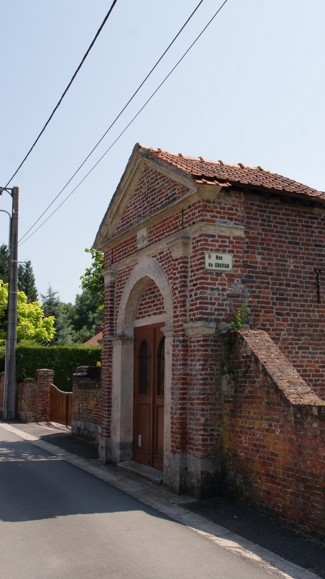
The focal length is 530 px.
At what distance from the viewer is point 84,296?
61.8 meters

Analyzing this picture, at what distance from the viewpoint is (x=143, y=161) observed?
33.9 ft

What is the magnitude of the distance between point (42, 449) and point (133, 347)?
155 inches

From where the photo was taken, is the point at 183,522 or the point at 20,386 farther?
the point at 20,386

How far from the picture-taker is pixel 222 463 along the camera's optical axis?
7.71 metres

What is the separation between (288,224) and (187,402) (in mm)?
3331

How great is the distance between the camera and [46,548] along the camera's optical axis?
18.4 feet

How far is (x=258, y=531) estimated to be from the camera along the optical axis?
6117 millimetres

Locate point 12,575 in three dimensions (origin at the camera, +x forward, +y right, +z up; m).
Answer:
(4.86, -1.35, -2.57)

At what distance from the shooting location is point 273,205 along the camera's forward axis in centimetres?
871

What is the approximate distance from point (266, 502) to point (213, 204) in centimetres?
425

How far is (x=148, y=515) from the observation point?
276 inches

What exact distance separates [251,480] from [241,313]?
2368 mm

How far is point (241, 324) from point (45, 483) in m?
4.22

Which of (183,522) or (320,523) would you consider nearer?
(320,523)

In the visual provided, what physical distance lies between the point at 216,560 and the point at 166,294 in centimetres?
446

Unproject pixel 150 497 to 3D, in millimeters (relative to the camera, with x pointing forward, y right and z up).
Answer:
(8052, -182, -3098)

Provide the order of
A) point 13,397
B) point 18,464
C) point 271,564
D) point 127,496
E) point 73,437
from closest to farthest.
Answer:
point 271,564, point 127,496, point 18,464, point 73,437, point 13,397

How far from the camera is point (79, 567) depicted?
16.7ft

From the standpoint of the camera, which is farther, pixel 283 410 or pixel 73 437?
pixel 73 437

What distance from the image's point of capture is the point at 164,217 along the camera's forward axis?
938cm

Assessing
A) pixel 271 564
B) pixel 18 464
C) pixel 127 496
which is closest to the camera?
pixel 271 564

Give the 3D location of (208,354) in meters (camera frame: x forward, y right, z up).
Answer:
(7.85, 0.68, -0.94)
